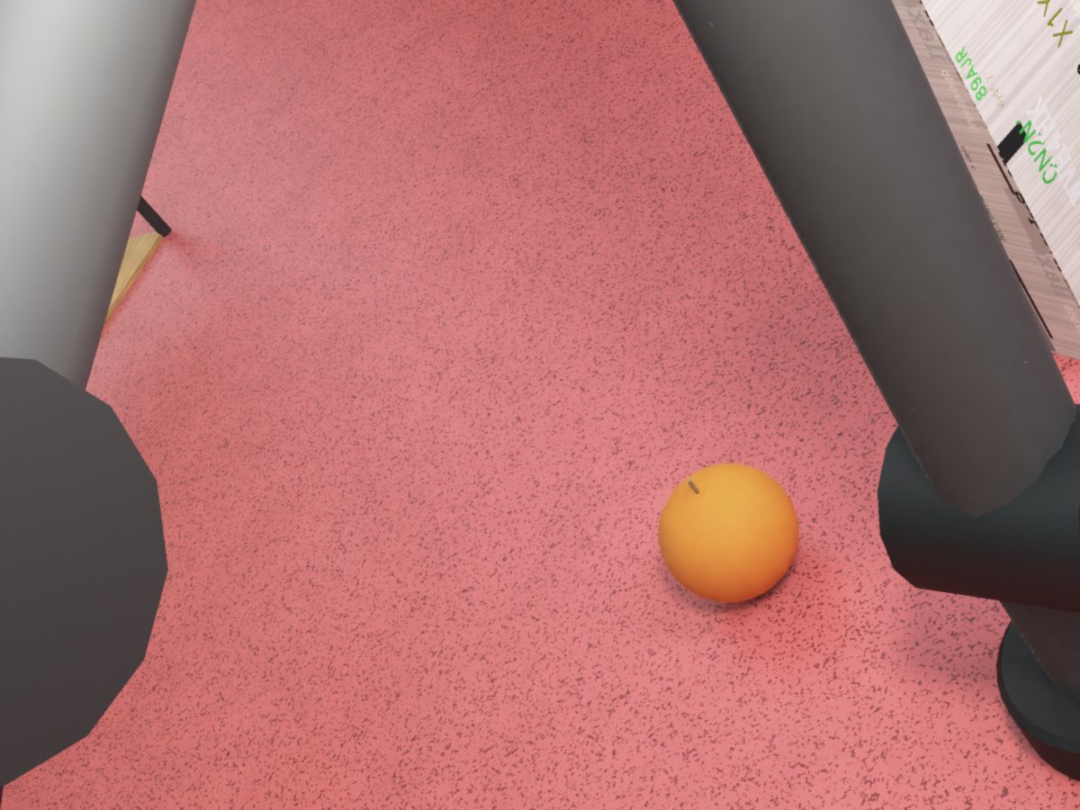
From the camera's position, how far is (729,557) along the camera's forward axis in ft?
3.047

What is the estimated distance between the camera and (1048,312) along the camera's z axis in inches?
37.13

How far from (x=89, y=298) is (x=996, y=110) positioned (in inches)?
22.91

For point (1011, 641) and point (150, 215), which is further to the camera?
point (150, 215)

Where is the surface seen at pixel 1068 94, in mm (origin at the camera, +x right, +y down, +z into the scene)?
(263, -154, 870)

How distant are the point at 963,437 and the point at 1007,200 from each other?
25.5cm

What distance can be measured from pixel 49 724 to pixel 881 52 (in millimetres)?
366

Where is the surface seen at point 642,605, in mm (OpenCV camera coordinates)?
(59, 116, 1018)

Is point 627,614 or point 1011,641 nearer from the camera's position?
point 1011,641

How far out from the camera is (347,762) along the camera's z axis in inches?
41.98

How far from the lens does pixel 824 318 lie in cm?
110.7

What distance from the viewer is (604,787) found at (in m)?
0.937

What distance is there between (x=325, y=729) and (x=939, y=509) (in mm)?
517

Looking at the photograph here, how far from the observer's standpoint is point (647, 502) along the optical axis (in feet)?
3.540

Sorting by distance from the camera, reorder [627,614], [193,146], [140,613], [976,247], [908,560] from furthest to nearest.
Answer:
[193,146]
[627,614]
[908,560]
[976,247]
[140,613]

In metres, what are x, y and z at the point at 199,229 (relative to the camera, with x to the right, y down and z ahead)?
(-0.340, -0.175, 1.747)

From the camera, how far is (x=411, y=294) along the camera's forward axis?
4.658 feet

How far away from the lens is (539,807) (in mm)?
953

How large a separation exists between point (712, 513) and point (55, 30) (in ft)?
2.024

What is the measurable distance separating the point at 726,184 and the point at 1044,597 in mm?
629

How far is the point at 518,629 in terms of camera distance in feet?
3.490

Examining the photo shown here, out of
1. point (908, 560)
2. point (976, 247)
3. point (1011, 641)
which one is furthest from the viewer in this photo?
point (1011, 641)

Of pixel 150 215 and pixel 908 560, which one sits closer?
pixel 908 560
